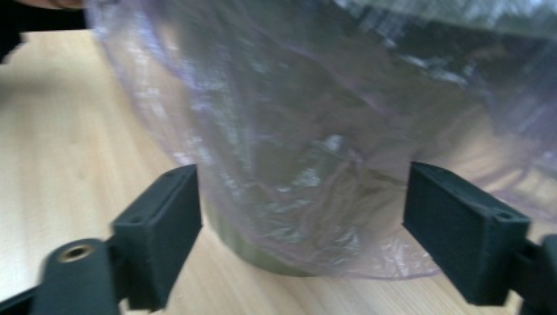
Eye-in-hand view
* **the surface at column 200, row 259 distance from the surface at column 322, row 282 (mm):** 91
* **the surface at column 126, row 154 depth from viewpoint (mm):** 270
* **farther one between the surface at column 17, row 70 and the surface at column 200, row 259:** surface at column 17, row 70
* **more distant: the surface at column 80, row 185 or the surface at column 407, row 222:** surface at column 80, row 185
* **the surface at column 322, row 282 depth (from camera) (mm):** 210
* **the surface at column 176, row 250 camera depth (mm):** 78
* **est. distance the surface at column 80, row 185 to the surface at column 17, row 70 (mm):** 223
